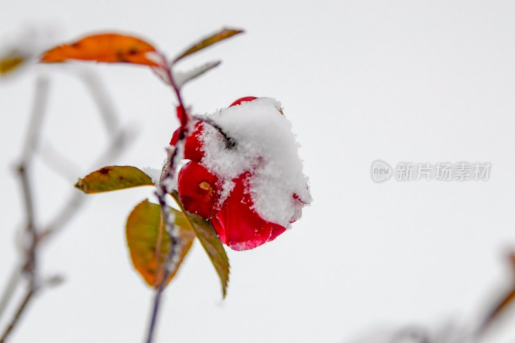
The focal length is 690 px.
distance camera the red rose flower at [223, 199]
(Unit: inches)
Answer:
9.7 inches.
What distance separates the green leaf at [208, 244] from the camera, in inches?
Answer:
9.8 inches.
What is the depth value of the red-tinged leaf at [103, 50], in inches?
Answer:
8.0 inches.
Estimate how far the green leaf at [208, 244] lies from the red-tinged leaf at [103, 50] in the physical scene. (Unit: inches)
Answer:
3.2 inches.
